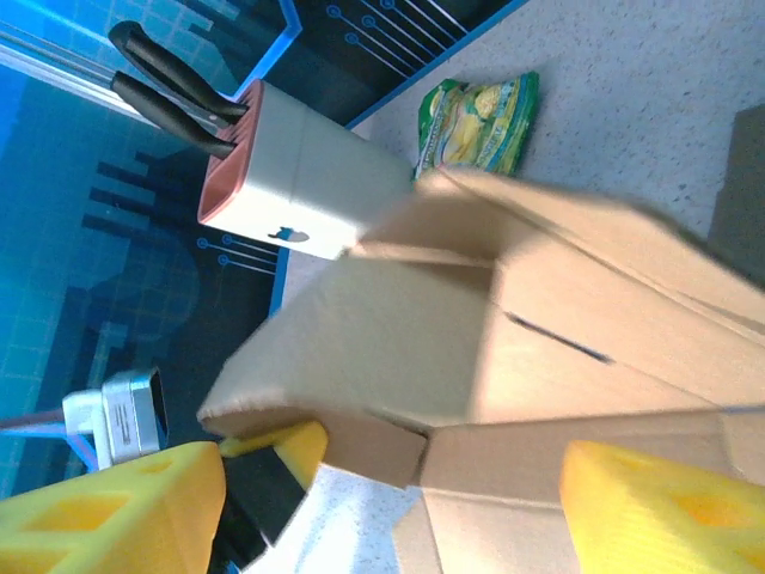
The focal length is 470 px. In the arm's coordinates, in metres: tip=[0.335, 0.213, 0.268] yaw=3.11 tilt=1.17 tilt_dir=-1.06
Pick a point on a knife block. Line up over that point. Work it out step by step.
Knife block: at (299, 173)
Going straight down, the gripper lands: right of the image
Offset right in the image ≈ -0.257 m
Offset up in the image ≈ 0.293 m
Image right, in the arm's axes = (cos(yaw), sin(yaw)) = (cos(3.11), sin(3.11)) = (-1.000, 0.032)
Image up, in the arm's axes = (-sin(yaw), cos(yaw)) = (-0.032, -1.000)
Move = offset right × image right + offset up × image up = -0.257 × (-1.000, 0.032) + 0.293 × (-0.032, -1.000) = (0.248, -0.301) m
Target = tip + move = (0.335, 0.213) + (0.248, -0.301) = (0.583, -0.088) m
Length of the move = √(0.248² + (-0.301)²) = 0.390 m
Lined up already (within 0.02 m)? 0.390 ≥ 0.02, so no
